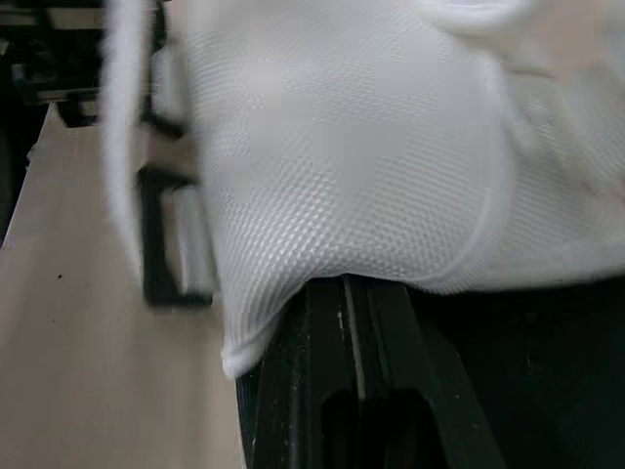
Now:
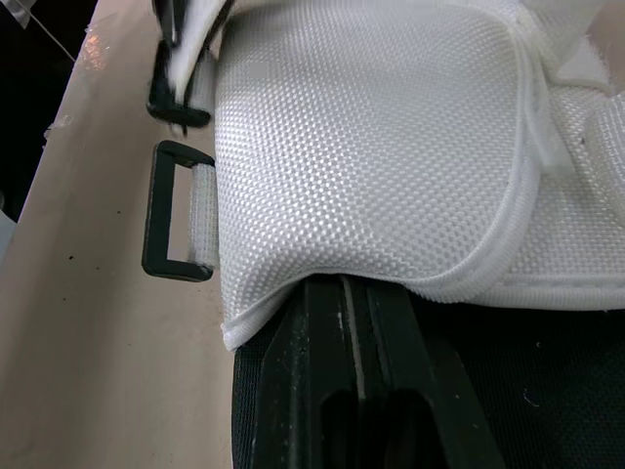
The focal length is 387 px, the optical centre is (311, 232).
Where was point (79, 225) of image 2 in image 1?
[66, 243]
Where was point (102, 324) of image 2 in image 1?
[92, 343]
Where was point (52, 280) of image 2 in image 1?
[39, 302]
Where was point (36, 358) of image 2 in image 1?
[25, 382]
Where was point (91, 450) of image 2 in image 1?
out of view
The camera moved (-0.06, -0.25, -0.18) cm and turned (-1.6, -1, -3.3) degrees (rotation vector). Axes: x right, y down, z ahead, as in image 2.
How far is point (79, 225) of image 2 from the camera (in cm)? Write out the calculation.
In image 1: (66, 243)
Lens distortion: small
With the camera's turn undone = (66, 243) rotated by (1.6, 1, 3.3) degrees = (75, 218)
Disparity in y = 218 − 225 = -7 px, too small to triangulate
Depth ≈ 16.6 cm
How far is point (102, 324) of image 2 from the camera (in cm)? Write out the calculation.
In image 1: (92, 343)
Lens distortion: small
With the camera's turn undone = (92, 343) rotated by (1.6, 1, 3.3) degrees = (97, 318)
Disparity in y = 318 − 324 = -6 px, too small to triangulate
Depth ≈ 13.6 cm
